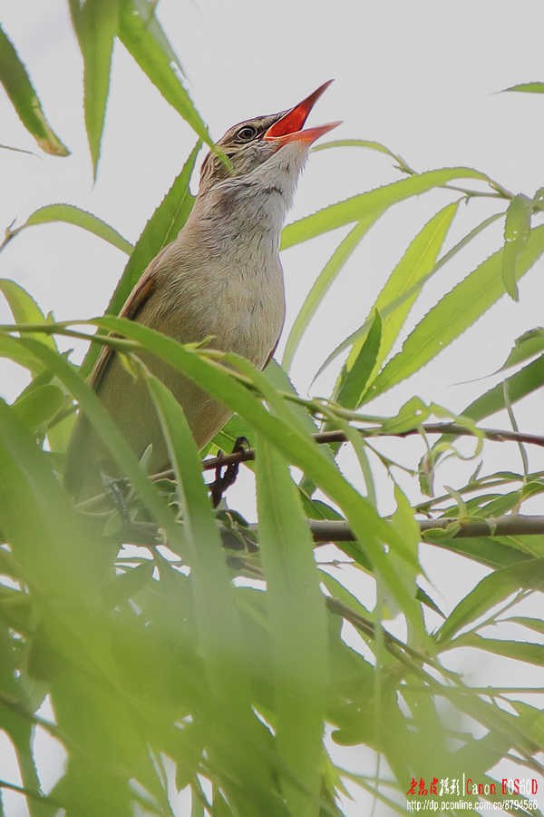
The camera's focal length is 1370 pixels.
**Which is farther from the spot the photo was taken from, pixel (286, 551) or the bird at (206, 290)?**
The bird at (206, 290).

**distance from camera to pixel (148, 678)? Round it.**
About 11 inches.

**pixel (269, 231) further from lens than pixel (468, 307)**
Yes.

